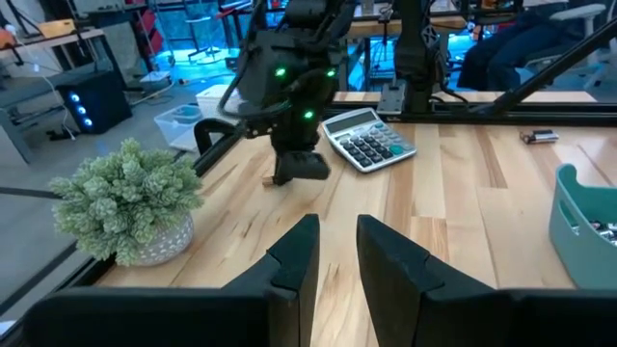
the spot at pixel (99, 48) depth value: 347 cm.
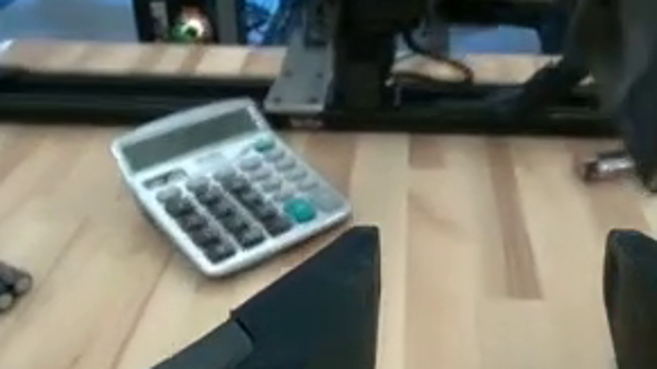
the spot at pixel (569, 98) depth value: 66 cm.
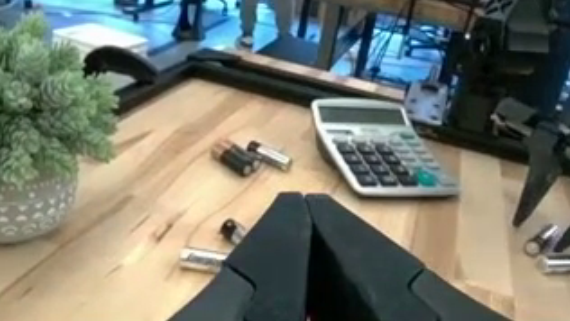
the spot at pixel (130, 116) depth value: 64 cm.
